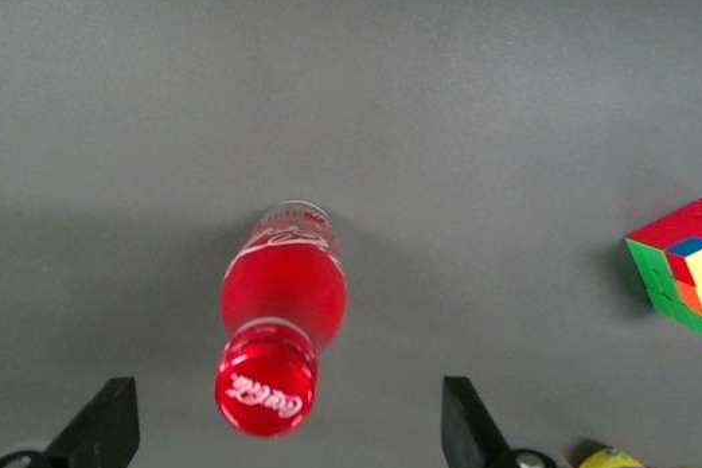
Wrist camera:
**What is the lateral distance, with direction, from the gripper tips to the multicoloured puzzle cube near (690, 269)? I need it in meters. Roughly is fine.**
From here, 0.21 meters to the right.

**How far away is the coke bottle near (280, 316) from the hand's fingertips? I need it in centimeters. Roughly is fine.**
Around 2 centimeters, I'd say.

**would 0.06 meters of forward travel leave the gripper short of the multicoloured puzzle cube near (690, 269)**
yes

